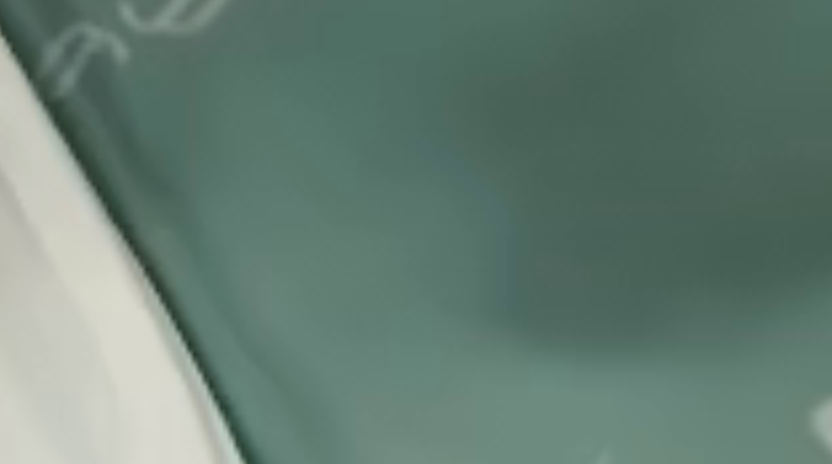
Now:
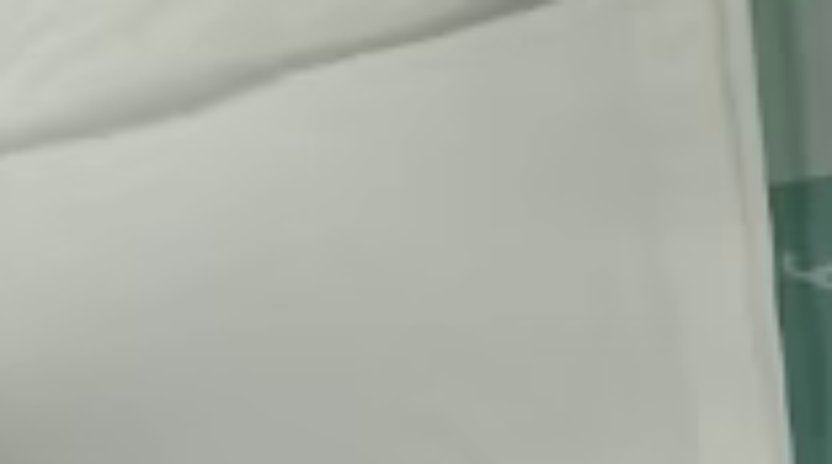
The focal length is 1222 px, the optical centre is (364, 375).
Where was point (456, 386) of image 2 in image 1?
out of view
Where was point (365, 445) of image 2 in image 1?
out of view
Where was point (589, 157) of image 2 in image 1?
out of view
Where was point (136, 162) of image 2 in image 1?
out of view
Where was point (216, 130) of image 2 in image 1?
out of view
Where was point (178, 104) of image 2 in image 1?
out of view
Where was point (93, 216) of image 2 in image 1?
out of view
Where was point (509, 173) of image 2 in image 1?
out of view
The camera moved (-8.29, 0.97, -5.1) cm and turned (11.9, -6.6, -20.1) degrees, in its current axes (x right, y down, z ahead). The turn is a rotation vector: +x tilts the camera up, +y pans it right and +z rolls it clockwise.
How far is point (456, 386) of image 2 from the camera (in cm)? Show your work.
In image 1: out of view, so can't triangulate
Depth ≈ 32.9 cm
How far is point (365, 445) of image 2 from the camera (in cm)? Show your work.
In image 1: out of view, so can't triangulate
Depth ≈ 35.3 cm
